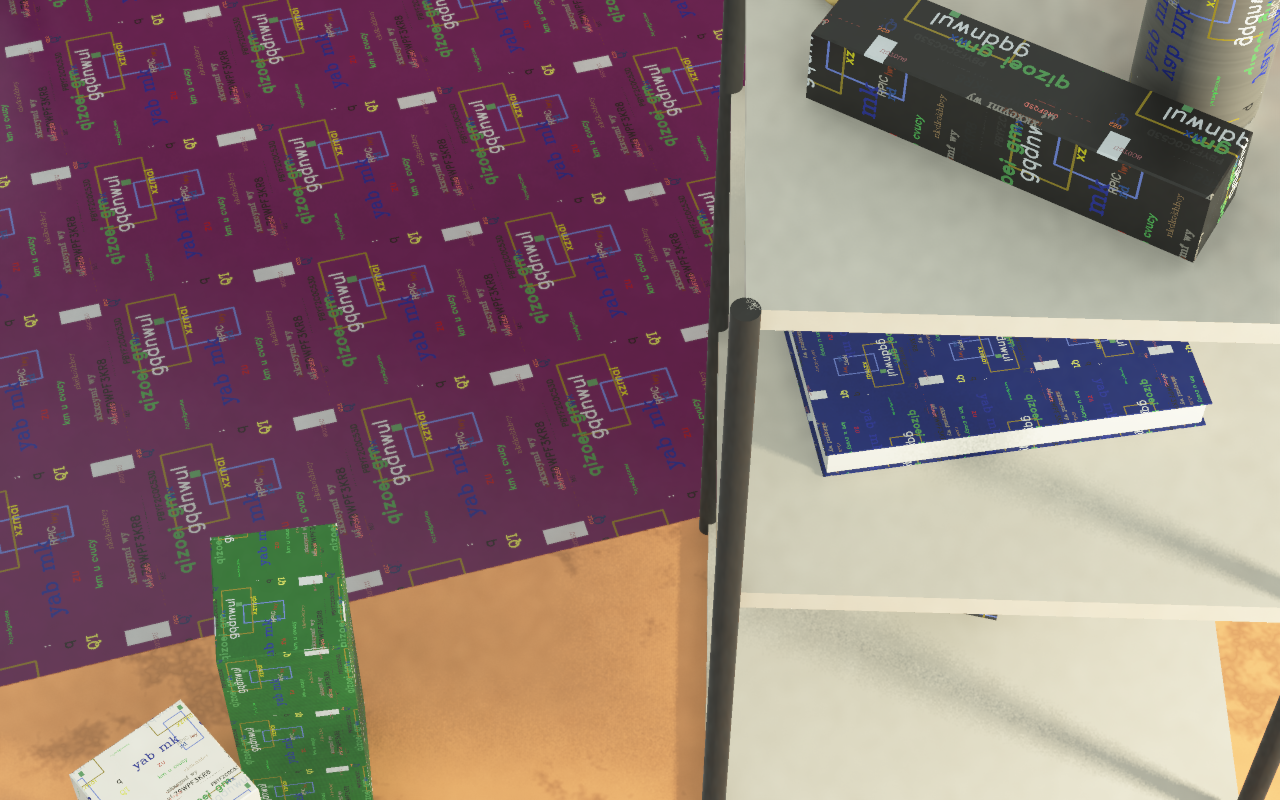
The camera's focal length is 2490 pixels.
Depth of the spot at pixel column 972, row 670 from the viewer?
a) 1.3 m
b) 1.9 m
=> a) 1.3 m
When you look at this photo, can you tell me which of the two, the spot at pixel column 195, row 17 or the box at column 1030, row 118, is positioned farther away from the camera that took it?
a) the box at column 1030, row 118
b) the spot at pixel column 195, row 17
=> b) the spot at pixel column 195, row 17
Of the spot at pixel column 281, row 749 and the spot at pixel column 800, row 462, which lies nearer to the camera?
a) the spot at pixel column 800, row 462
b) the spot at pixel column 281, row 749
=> a) the spot at pixel column 800, row 462
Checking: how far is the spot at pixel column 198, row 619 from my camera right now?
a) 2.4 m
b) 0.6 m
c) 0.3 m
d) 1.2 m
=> a) 2.4 m
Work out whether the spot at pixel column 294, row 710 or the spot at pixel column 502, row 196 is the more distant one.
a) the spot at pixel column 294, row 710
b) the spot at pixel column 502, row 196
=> b) the spot at pixel column 502, row 196
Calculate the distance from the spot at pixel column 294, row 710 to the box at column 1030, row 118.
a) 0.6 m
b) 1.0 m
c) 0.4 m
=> a) 0.6 m
